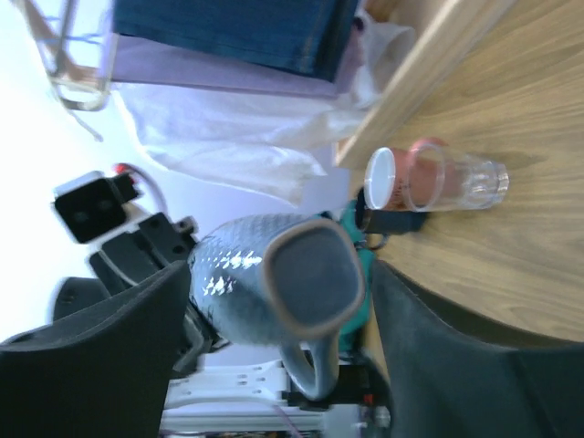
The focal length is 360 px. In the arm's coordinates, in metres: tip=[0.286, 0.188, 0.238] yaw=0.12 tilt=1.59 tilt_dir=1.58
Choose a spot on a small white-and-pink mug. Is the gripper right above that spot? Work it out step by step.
Small white-and-pink mug: at (388, 178)
Spot straight below the gripper: (279, 268)
Offset right in the picture: about -0.090 m (as if seen from straight overhead; perspective puts the point's pixel right of the landing spot)
Offset up in the picture: about 0.207 m
Picture right, in the arm's axes = (cos(yaw), sin(yaw)) = (cos(0.12), sin(0.12)) = (0.993, 0.120)
Picture up, in the arm's axes = (-sin(yaw), cos(yaw)) = (-0.120, 0.993)
Move = offset right * picture right + offset up * picture up = -0.090 * (0.993, 0.120) + 0.207 * (-0.120, 0.993) = (-0.114, 0.195) m
Target = tip + move = (0.286, 0.188) + (-0.114, 0.195) = (0.172, 0.383) m
Length of the move = sqrt((-0.114)^2 + 0.195^2) = 0.226 m
Lined up (within 0.02 m)? 0.226 >= 0.02, so no
